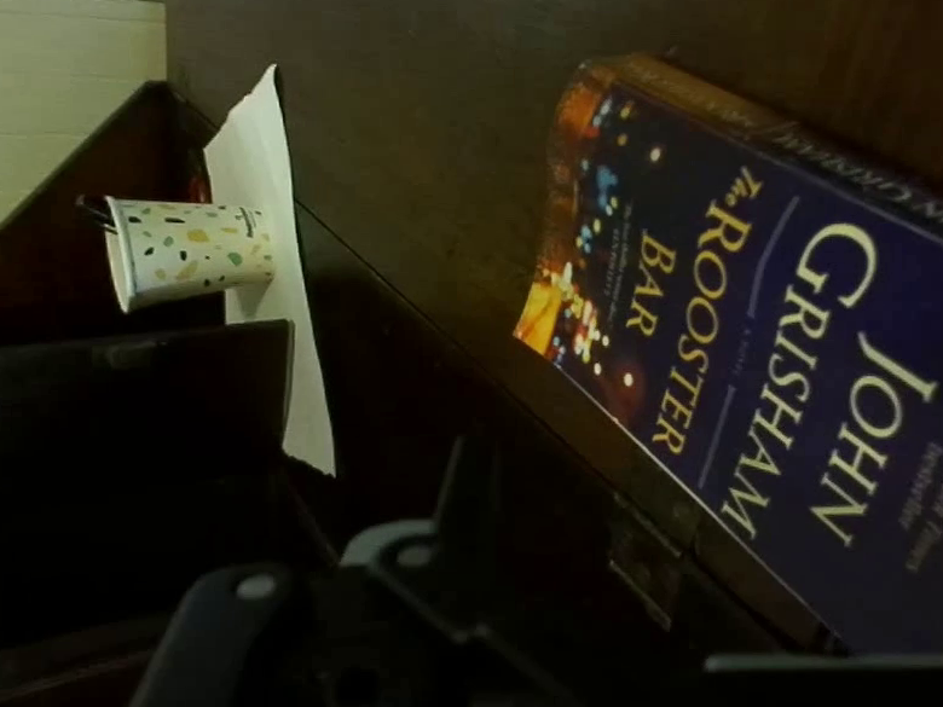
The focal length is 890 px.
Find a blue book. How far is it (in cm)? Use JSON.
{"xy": [817, 326], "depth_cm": 22.0}
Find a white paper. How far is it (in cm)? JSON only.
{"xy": [248, 148], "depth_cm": 72.4}
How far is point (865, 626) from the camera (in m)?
0.222
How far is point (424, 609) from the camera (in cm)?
10.4
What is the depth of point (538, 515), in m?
0.411
